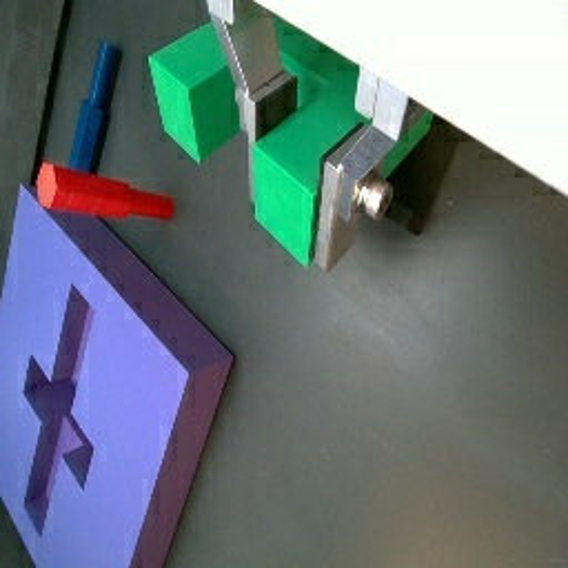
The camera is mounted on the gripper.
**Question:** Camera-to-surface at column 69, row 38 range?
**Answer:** 36.4 cm.

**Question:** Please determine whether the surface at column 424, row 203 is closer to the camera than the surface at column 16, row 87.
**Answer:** Yes.

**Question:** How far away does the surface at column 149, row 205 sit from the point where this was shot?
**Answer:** 27.6 cm.

